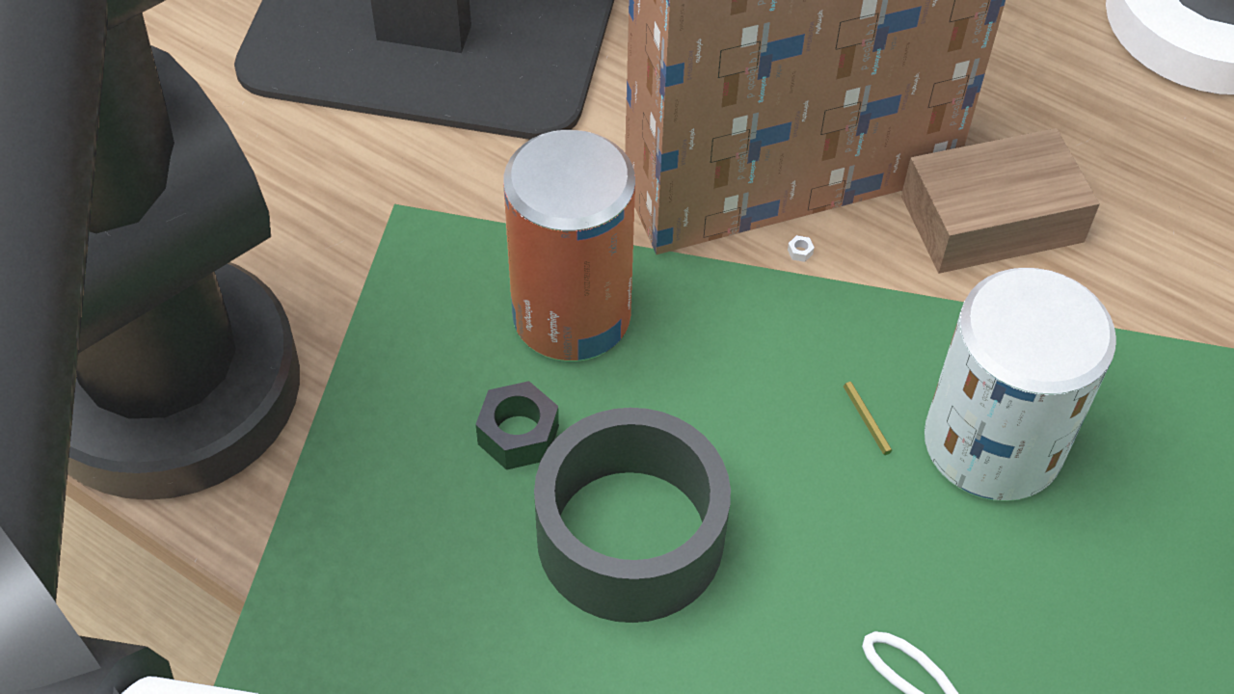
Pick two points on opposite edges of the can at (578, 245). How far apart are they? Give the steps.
Actual size ≈ 6.4 cm
Edge pixels: (507, 245), (632, 245)
Apparent size = 632 − 507 = 125 px
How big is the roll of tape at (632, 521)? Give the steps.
Actual size ≈ 10.6 cm
Edge pixels: (632, 408), (632, 622)
Apparent size = 622 − 408 = 214 px
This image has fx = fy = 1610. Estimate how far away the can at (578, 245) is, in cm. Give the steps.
Depth = focal length × actual size ÷ apparent size = 1610 × 6.4 ÷ 125 = 82.4 cm
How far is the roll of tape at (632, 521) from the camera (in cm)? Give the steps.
Depth = focal length × actual size ÷ apparent size = 1610 × 10.6 ÷ 214 = 79.7 cm
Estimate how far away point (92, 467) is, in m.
0.81
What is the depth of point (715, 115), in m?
0.85
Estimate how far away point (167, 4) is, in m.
1.04
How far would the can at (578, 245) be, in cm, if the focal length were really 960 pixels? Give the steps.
Depth = focal length × actual size ÷ apparent size = 960 × 6.4 ÷ 125 = 49.2 cm
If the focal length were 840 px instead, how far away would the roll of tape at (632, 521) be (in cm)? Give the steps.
Depth = focal length × actual size ÷ apparent size = 840 × 10.6 ÷ 214 = 41.6 cm
